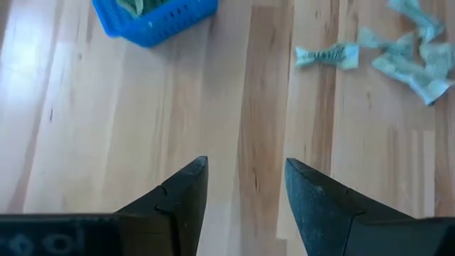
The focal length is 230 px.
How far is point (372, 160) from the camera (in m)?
0.210
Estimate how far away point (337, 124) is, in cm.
21.8
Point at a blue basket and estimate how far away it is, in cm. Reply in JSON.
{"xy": [147, 29], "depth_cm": 20.9}
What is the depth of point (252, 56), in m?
0.236
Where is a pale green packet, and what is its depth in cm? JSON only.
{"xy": [340, 56], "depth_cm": 21.8}
